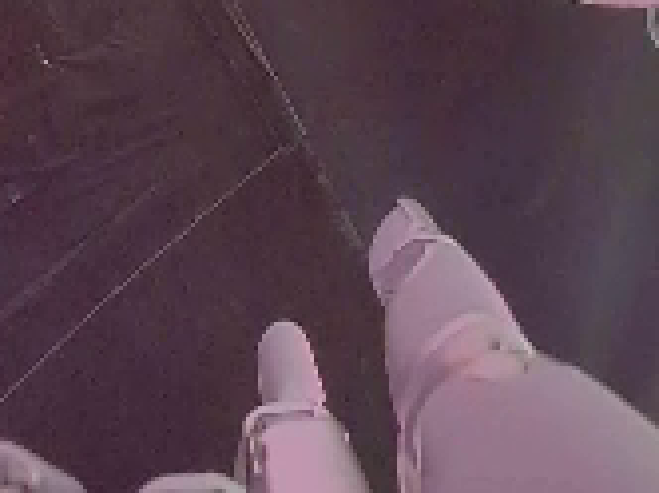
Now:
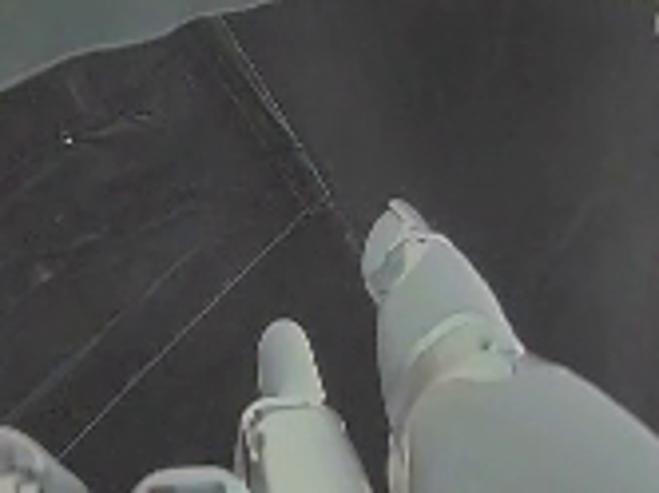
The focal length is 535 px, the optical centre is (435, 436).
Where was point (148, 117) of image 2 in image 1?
[127, 43]
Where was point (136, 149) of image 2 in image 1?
[114, 74]
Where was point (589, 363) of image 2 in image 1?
[555, 324]
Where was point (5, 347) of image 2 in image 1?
out of view
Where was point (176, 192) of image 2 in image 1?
[151, 120]
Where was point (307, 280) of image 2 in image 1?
[282, 220]
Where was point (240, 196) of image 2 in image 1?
[215, 128]
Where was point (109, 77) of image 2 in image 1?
[90, 0]
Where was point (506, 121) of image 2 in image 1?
[486, 75]
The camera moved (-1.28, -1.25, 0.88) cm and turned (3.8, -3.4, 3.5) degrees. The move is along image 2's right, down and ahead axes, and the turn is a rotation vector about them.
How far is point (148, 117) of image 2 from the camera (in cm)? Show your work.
In image 1: (127, 43)
Lens distortion: too large to triangulate
Depth by eye ≈ 73.2 cm
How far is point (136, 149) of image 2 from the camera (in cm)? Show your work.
In image 1: (114, 74)
Lens distortion: too large to triangulate
Depth by eye ≈ 71.7 cm
